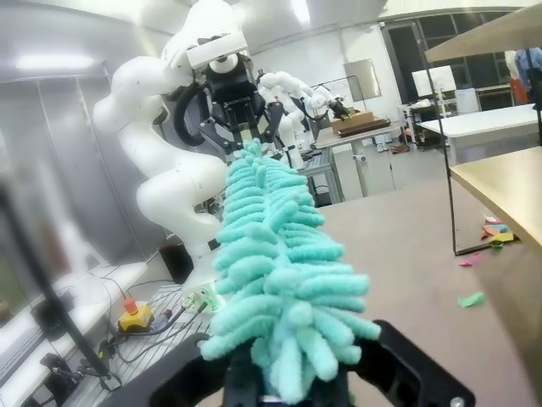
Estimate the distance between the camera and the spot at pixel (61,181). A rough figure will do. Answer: About 2.9 meters.
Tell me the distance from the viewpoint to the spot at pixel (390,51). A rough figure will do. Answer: About 5.0 meters.
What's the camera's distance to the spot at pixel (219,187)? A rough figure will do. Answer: About 0.8 meters.
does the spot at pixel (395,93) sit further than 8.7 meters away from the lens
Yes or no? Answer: No.
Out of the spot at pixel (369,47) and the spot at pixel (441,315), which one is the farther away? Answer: The spot at pixel (369,47).
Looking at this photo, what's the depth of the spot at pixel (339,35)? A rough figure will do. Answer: About 4.9 meters.
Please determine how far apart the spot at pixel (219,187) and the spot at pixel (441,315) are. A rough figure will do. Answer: About 0.6 meters.
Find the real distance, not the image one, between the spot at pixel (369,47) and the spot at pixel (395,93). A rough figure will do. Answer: About 1.0 meters.
